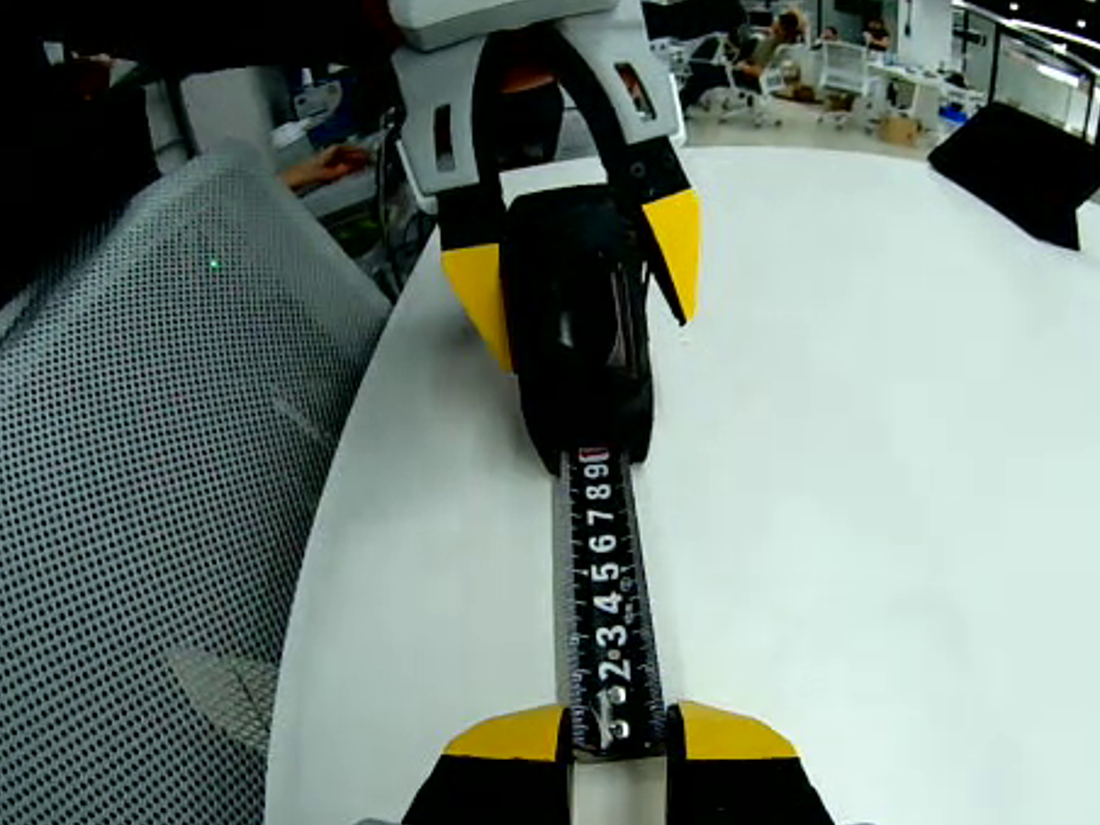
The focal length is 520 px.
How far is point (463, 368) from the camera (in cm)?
22.0
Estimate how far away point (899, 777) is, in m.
0.100
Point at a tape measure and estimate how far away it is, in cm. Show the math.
Pixel: (607, 624)
Edges: (559, 609), (649, 598)
Span in the image = √((649 − 559)² + (609 − 598)²) = 91 px
True span ≈ 2.4 cm
Distance from the camera = focal length × true span / span in the image = 520 × 2.4 / 91 = 13.7 cm
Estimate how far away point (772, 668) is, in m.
0.126
